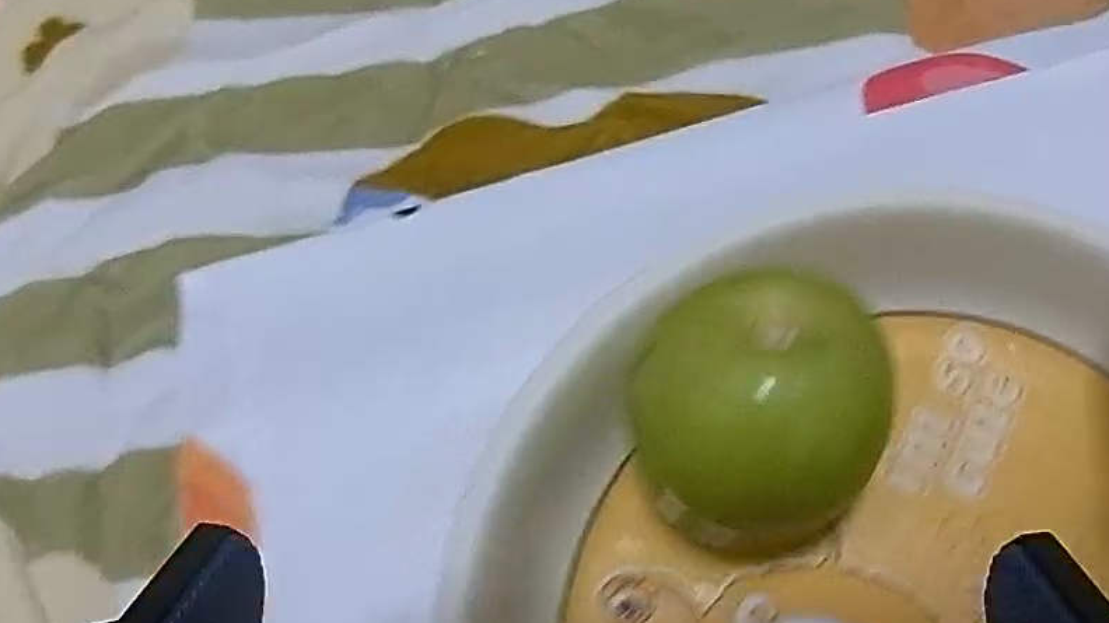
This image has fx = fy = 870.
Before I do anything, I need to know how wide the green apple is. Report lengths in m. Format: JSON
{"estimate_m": 0.048}
